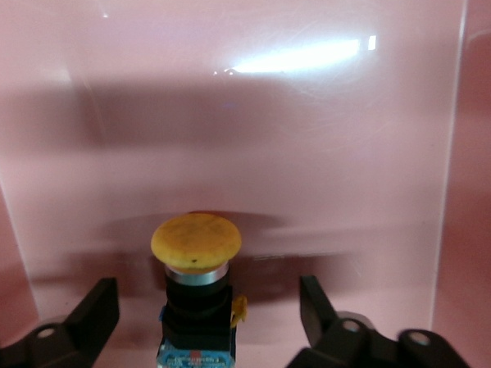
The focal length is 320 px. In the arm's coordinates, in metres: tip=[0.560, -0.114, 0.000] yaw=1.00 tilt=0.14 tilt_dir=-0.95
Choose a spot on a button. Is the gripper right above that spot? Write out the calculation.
Button: pixel (196, 241)
Where the gripper would land: (209, 288)
Error right in the picture ≈ -0.004 m
Error up in the picture ≈ 0.033 m
Picture right, in the arm's axes = (cos(yaw), sin(yaw)) = (cos(1.00), sin(1.00)) = (0.540, 0.841)
Picture up, in the arm's axes = (-sin(yaw), cos(yaw)) = (-0.841, 0.540)
Move = error right × picture right + error up × picture up = -0.004 × (0.540, 0.841) + 0.033 × (-0.841, 0.540) = (-0.030, 0.014) m
Target = tip + move = (0.560, -0.114) + (-0.030, 0.014) = (0.530, -0.100) m
Length of the move = √((-0.030)² + 0.014²) = 0.033 m
Lined up (within 0.02 m)? 0.033 ≥ 0.02, so no
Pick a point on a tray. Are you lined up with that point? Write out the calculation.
Tray: pixel (229, 122)
Where the gripper would land: (209, 288)
Error right in the picture ≈ 0.011 m
Error up in the picture ≈ 0.084 m
Picture right, in the arm's axes = (cos(yaw), sin(yaw)) = (cos(1.00), sin(1.00)) = (0.540, 0.841)
Picture up, in the arm's axes = (-sin(yaw), cos(yaw)) = (-0.841, 0.540)
Move = error right × picture right + error up × picture up = 0.011 × (0.540, 0.841) + 0.084 × (-0.841, 0.540) = (-0.065, 0.055) m
Target = tip + move = (0.560, -0.114) + (-0.065, 0.055) = (0.495, -0.059) m
Length of the move = √((-0.065)² + 0.055²) = 0.085 m
Lined up (within 0.02 m)? 0.085 ≥ 0.02, so no
